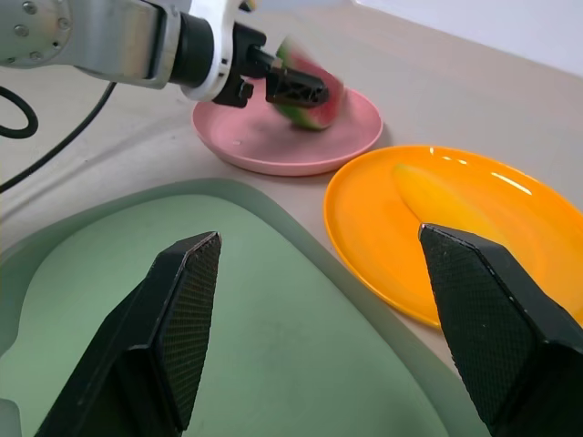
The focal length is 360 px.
Operator: I wonder if the surface at (x=44, y=329) is further away from the camera than the surface at (x=517, y=210). Answer in JSON.
Robot: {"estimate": false}
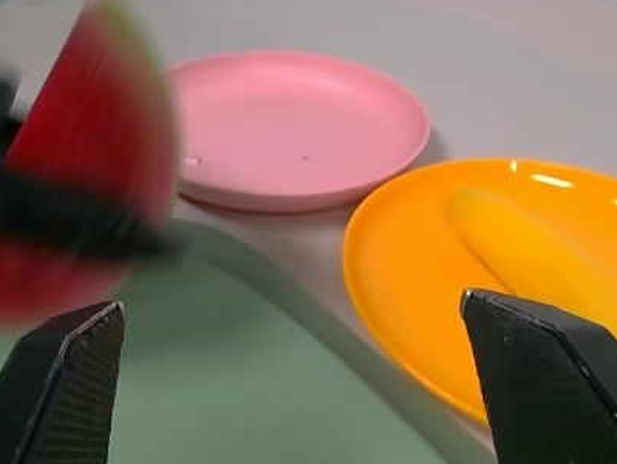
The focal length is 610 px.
Operator: I wonder if the surface at (x=576, y=446) is further away from the camera than the surface at (x=95, y=310). Answer in JSON.
Robot: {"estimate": false}
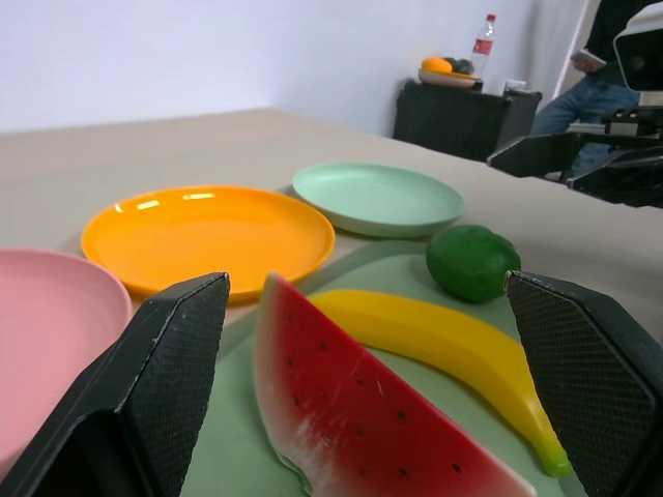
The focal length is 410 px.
Operator: I wonder if the surface at (x=84, y=381) is further away from the camera than the surface at (x=467, y=226). Answer in JSON.
Robot: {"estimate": false}
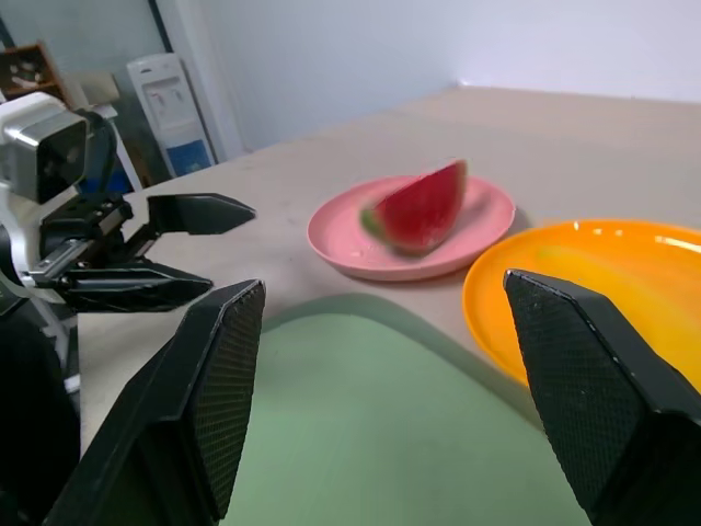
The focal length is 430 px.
Operator: I wonder if the surface at (x=208, y=199) is further away from the camera than the surface at (x=433, y=258). Answer in JSON.
Robot: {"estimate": false}
